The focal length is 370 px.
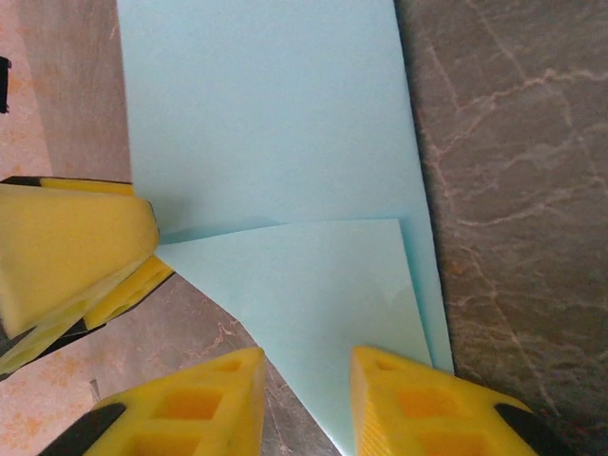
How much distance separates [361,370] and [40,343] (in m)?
0.092

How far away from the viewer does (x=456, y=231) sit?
0.070 meters

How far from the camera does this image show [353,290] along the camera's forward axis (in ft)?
0.287

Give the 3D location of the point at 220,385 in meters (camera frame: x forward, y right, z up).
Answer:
(0.071, -0.017, -0.031)

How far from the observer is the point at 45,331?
0.096 metres

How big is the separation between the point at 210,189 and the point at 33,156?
54.9 centimetres

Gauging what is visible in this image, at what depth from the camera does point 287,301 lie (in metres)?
0.103

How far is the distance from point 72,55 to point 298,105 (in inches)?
10.78

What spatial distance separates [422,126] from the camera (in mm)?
71

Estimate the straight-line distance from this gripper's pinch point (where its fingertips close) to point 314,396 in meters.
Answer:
0.016

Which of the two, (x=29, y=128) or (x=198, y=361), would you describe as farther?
(x=29, y=128)

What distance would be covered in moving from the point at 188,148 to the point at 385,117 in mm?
72

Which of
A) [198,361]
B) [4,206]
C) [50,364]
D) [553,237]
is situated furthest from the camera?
[50,364]

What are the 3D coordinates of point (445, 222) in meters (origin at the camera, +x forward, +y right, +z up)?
(0.071, 0.026, 0.000)

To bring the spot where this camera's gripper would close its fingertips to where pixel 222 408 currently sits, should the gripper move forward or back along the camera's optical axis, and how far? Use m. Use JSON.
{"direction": "back", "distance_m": 0.031}

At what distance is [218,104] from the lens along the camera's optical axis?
111 mm

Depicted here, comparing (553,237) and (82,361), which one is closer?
(553,237)

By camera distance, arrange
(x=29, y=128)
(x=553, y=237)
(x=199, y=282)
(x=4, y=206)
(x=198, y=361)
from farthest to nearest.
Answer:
(x=29, y=128)
(x=198, y=361)
(x=199, y=282)
(x=4, y=206)
(x=553, y=237)

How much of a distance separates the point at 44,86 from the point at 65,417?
0.495m

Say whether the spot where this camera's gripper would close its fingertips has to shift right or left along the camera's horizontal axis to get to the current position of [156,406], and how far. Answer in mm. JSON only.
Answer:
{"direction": "left", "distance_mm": 27}

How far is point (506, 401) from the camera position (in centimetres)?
6.4

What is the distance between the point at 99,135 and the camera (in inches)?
10.20

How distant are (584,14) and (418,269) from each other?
0.048m

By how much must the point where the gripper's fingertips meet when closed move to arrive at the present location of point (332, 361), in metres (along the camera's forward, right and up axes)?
(0.003, 0.006, 0.000)

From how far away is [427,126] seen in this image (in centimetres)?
7.1

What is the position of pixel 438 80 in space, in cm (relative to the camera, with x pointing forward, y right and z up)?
(6.7, 2.4, 2.6)

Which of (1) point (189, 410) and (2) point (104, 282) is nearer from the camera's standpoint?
(1) point (189, 410)
